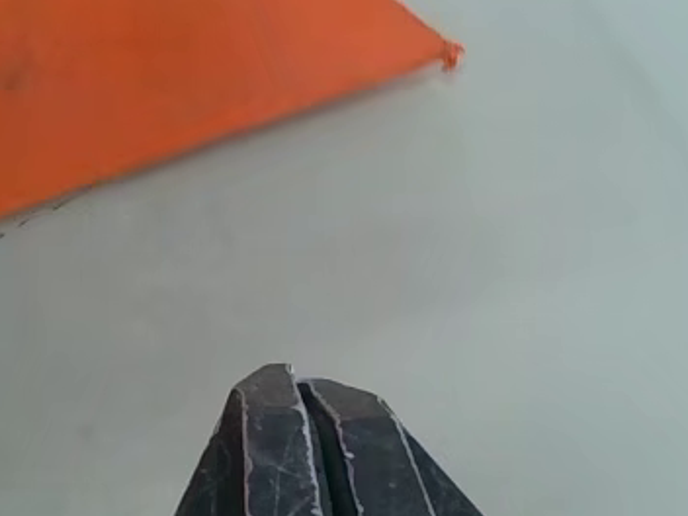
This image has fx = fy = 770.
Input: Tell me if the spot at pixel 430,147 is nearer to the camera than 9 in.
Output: yes
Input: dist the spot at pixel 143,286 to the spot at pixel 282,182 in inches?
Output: 1.4 in
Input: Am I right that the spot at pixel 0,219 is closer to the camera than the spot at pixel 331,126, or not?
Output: yes
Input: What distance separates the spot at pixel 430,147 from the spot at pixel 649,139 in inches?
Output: 2.5 in
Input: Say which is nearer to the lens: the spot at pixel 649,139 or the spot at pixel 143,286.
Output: the spot at pixel 143,286
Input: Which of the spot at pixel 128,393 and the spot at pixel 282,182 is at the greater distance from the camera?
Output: the spot at pixel 282,182
